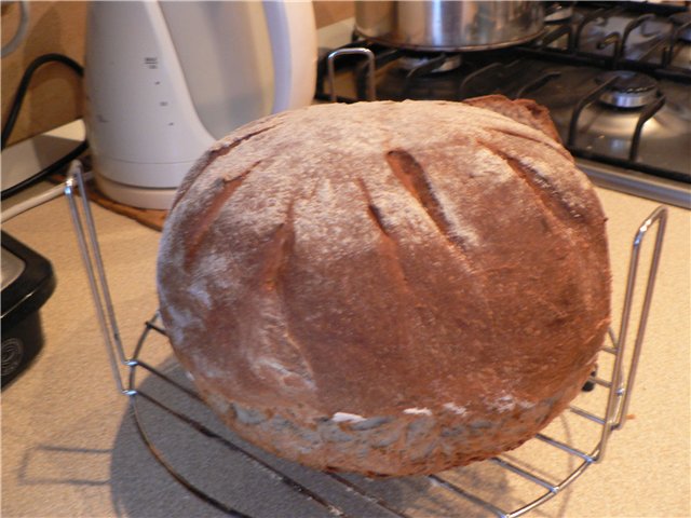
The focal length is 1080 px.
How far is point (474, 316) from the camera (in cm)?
54.9
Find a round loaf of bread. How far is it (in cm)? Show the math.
Position in the image: (388, 281)
Edges: (161, 294), (608, 271)
Apparent size = √((608 - 161)² + (294 - 271)²) = 448 px
Real size ≈ 23.8 cm
Distance from the camera = focal length × real size / apparent size = 1080 × 23.8 / 448 = 57.4 cm
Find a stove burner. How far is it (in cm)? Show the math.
Position in the image: (429, 63)
Edges: (396, 63), (460, 63)
Apparent size = 460 - 396 = 64 px
Real size ≈ 6.9 cm
Distance from the camera = focal length × real size / apparent size = 1080 × 6.9 / 64 = 116.4 cm
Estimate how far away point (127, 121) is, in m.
0.905
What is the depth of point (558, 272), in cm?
56.9
